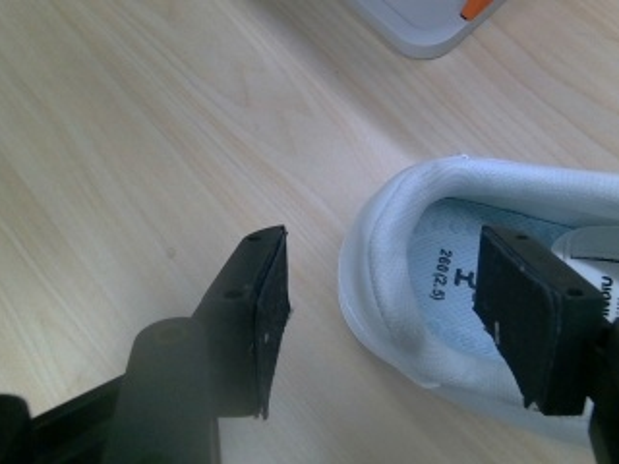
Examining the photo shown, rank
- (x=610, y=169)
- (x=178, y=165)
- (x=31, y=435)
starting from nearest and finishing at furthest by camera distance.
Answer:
(x=31, y=435) < (x=610, y=169) < (x=178, y=165)

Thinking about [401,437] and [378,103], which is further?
[378,103]

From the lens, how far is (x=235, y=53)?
25.2 cm

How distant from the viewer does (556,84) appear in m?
0.210

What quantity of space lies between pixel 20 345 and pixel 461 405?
0.241 metres

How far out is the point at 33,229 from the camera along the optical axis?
260 millimetres

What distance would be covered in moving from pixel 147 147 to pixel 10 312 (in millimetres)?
121

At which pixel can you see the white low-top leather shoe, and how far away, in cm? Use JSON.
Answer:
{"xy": [440, 261], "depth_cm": 16.3}

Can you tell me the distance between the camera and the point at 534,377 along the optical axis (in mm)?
73

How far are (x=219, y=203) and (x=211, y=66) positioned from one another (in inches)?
3.32

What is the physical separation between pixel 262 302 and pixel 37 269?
0.759 ft

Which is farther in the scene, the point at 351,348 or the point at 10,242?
the point at 10,242

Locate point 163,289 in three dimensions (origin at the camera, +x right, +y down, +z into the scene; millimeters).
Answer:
(-79, 31, 236)

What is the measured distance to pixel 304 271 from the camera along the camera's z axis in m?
0.222

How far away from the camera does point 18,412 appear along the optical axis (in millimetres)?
56

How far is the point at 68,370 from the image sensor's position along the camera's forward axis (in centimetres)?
23.9

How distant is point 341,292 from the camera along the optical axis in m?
0.198

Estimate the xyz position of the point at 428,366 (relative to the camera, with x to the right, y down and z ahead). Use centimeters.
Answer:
(3.6, 4.0, 12.2)
